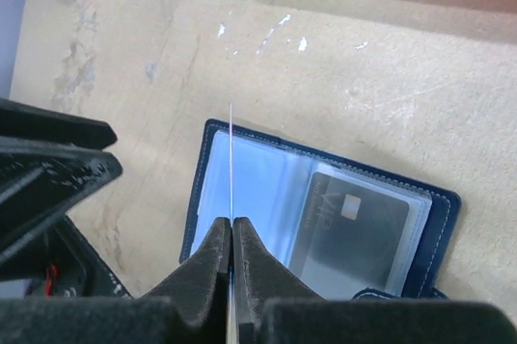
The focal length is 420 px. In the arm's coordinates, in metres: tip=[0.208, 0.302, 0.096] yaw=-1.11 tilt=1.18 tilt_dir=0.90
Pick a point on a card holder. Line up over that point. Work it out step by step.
Card holder: at (349, 219)
Where the gripper would land: (345, 223)
Gap right in the picture: about 0.002 m
Gap up in the picture: about 0.002 m
Picture right, in the arm's axes = (cos(yaw), sin(yaw)) = (cos(-1.11), sin(-1.11)) = (0.445, -0.896)
Picture up, in the arm's axes = (-sin(yaw), cos(yaw)) = (0.896, 0.445)
Move = gap right * picture right + gap up * picture up = 0.002 * (0.445, -0.896) + 0.002 * (0.896, 0.445) = (0.003, -0.001) m
Target = tip + move = (0.208, 0.302) + (0.003, -0.001) = (0.211, 0.301) m
Length of the move = sqrt(0.003^2 + (-0.001)^2) = 0.003 m
Lined up before moving (within 0.02 m)? 0.003 < 0.02, so yes
